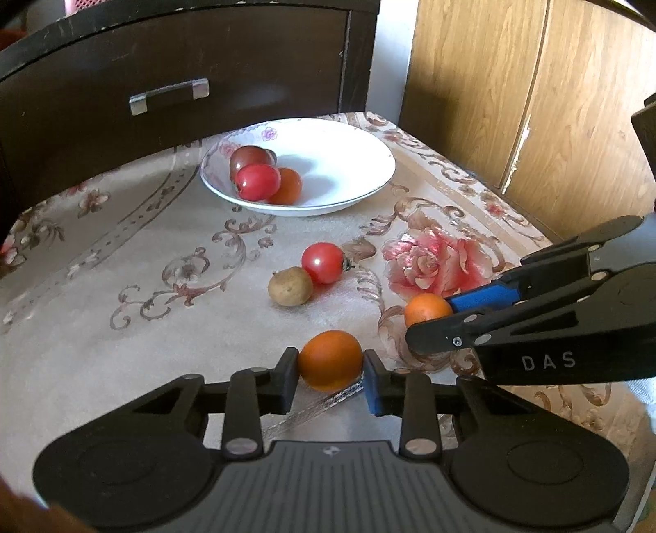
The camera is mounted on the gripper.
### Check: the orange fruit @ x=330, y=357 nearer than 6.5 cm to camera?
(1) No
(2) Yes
1

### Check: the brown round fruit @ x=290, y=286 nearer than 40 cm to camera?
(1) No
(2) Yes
2

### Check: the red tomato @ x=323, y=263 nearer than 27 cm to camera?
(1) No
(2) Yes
2

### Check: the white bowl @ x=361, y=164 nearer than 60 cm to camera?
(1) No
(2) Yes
2

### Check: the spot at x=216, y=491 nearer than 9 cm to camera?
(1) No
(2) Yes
2

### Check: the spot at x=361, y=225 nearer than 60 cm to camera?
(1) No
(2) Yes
2

